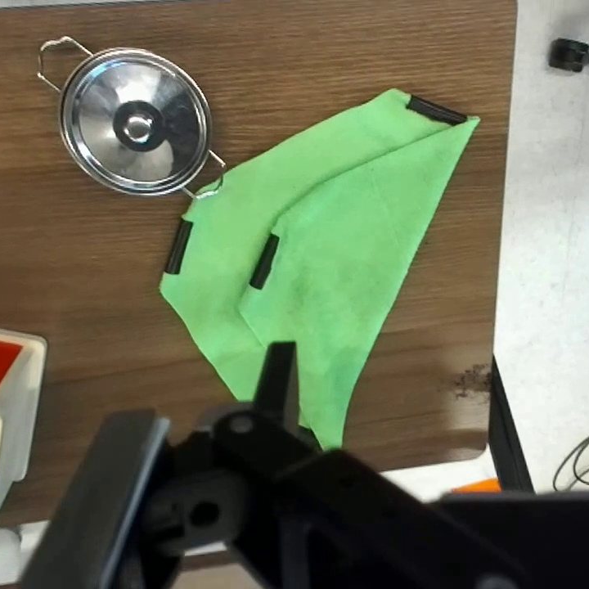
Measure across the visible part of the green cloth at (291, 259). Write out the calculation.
Physical span: about 27.8 cm
Edges: (234, 396), (357, 105)
Span in the image = sqrt((357 - 234)^2 + (396 - 105)^2) = 316 px
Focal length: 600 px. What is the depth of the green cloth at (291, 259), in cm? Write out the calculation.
Distance = focal length * physical span / span in the image = 600 * 27.8 / 316 = 52.8 cm
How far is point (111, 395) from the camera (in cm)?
53.7
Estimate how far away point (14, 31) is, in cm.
40.6
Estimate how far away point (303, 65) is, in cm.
44.3
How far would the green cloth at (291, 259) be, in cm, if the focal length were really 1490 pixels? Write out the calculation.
Distance = focal length * physical span / span in the image = 1490 * 27.8 / 316 = 131.1 cm
